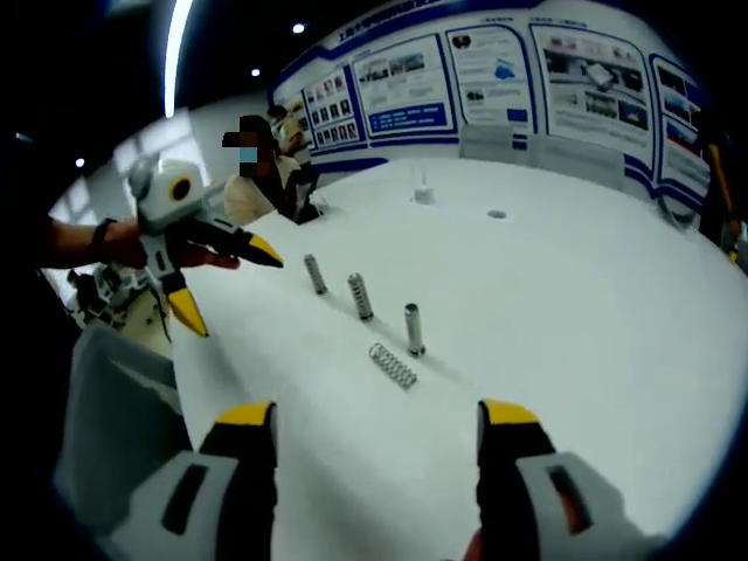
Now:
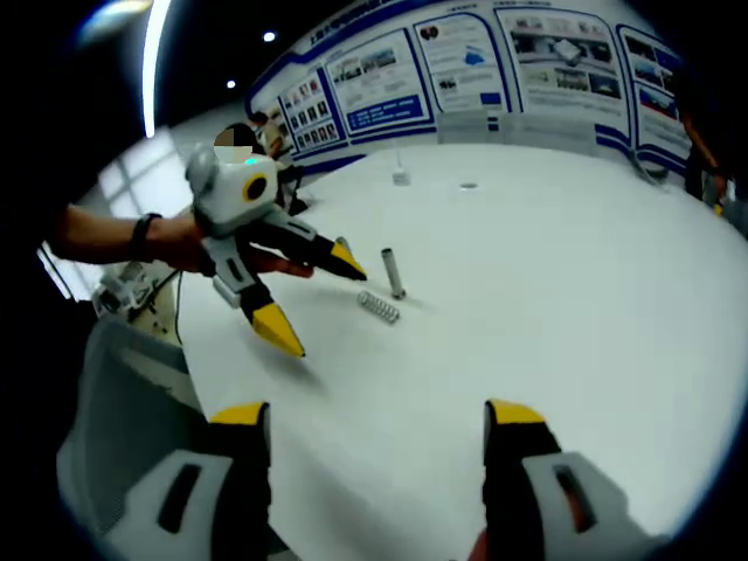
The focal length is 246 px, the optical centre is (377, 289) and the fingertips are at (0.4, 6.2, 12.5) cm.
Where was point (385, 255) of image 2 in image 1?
[409, 311]
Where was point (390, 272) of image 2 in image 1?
[411, 326]
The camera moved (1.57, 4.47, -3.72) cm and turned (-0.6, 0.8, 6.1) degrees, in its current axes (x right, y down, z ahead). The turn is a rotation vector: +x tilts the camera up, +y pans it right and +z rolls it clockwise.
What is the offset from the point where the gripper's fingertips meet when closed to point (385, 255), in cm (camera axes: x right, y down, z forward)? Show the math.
Match in image 1: (409, 311)
Lens distortion: small
With the camera's turn undone = (409, 311) rotated by (0.6, -0.8, -6.1) degrees = (408, 305)
Disparity in y = 305 − 255 = 50 px
Pixels from centre = 305 − 289 = 16 px
Depth = (focal length × move down − pixels from centre × move ahead) / disparity = (246 × 4.47 − 16 × (-3.72)) / 50 = (1099.62 − (-59.52)) / 50 = 1159.14 / 50 = 23.2 cm
Right of the camera = (x − centre x) × depth / focal length = (385 − 377) × 23.2 / 246 = 0.8 cm
Down from the camera = (y − centre y) × depth / focal length = (255 − 289) × 23.2 / 246 = -3.2 cm
Offset = (right, down, depth) − fingertips = (0.8, -3.2, 23.2) − (0.4, 6.2, 12.5) = (0.4, -9.4, 10.7) cm
Between the fingers? no
